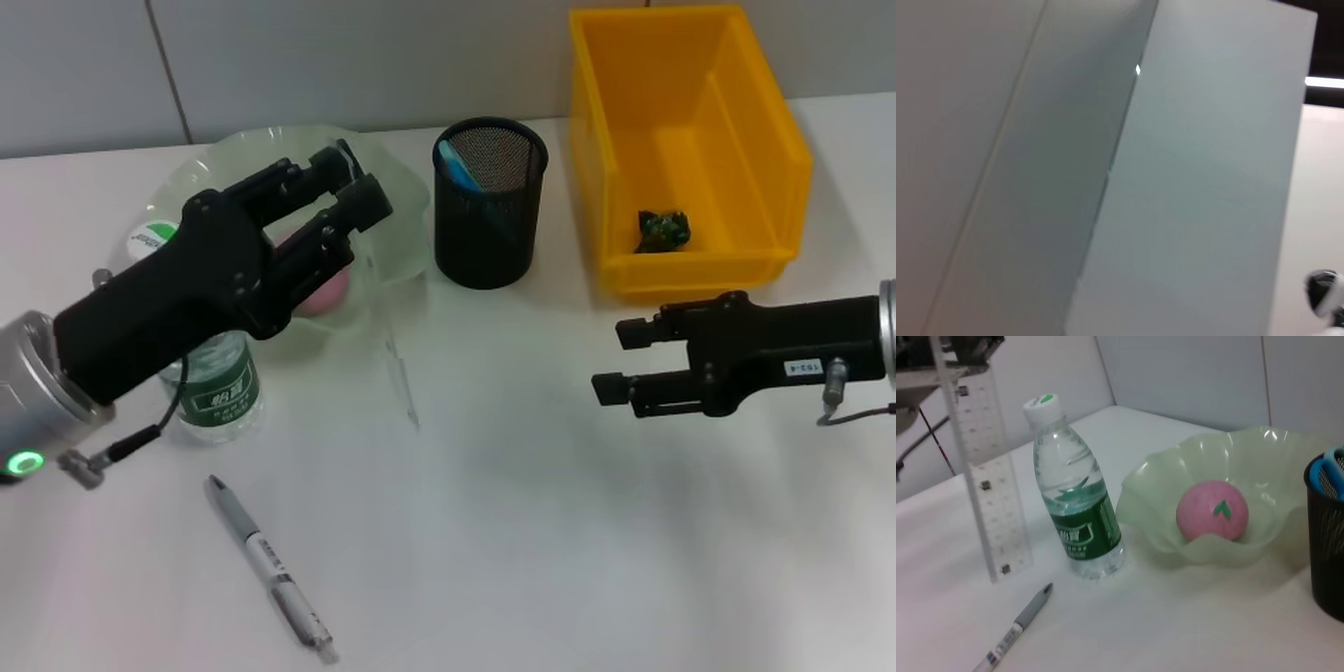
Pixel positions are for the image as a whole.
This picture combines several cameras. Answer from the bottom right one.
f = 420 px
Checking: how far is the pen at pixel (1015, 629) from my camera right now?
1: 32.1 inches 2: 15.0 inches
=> 2
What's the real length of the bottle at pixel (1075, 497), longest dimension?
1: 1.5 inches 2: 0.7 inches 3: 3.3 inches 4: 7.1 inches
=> 4
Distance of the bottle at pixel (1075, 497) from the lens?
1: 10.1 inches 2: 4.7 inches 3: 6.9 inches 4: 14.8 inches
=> 4
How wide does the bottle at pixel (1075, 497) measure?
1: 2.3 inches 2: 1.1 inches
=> 1
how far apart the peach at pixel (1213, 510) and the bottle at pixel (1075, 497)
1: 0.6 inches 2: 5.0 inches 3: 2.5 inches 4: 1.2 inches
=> 2
